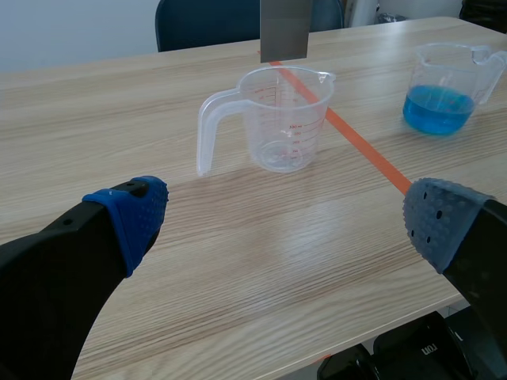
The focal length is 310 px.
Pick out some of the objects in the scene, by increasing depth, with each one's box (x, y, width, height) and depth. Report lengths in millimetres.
1. clear plastic measuring cup: [197, 66, 139, 110], 269 mm
2. blue liquid measuring cup: [403, 44, 104, 91], 358 mm
3. dark blue chair: [155, 0, 189, 51], 672 mm

